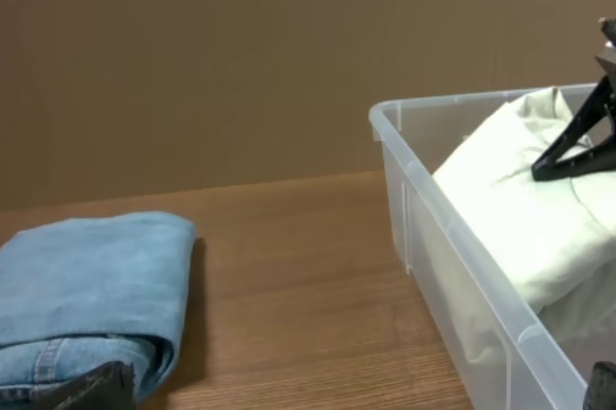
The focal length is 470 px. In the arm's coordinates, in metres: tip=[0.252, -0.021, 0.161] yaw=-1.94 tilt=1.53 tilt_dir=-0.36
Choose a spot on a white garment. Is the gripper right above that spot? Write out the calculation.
White garment: pixel (569, 230)
Spot straight below the gripper: below the image
Error right in the image ≈ 0.113 m
Error up in the image ≈ 0.164 m
Image right, in the arm's axes = (cos(yaw), sin(yaw)) = (cos(-1.94), sin(-1.94)) = (-0.361, -0.933)
Image up, in the arm's axes = (-sin(yaw), cos(yaw)) = (0.933, -0.361)
Move = error right * image right + error up * image up = 0.113 * (-0.361, -0.933) + 0.164 * (0.933, -0.361) = (0.112, -0.165) m
Target = tip + move = (0.252, -0.021) + (0.112, -0.165) = (0.364, -0.186) m
Length of the move = sqrt(0.112^2 + (-0.165)^2) = 0.199 m
Lined up (within 0.02 m)? 0.199 >= 0.02, so no
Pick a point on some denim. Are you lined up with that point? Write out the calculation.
Denim: pixel (72, 304)
Spot straight below the gripper: below the image
Error right in the image ≈ -0.217 m
Error up in the image ≈ 0.194 m
Image right, in the arm's axes = (cos(yaw), sin(yaw)) = (cos(-1.94), sin(-1.94)) = (-0.361, -0.933)
Image up, in the arm's axes = (-sin(yaw), cos(yaw)) = (0.933, -0.361)
Move = error right * image right + error up * image up = -0.217 * (-0.361, -0.933) + 0.194 * (0.933, -0.361) = (0.259, 0.132) m
Target = tip + move = (0.252, -0.021) + (0.259, 0.132) = (0.511, 0.111) m
Length of the move = sqrt(0.259^2 + 0.132^2) = 0.291 m
Lined up (within 0.02 m)? 0.291 >= 0.02, so no
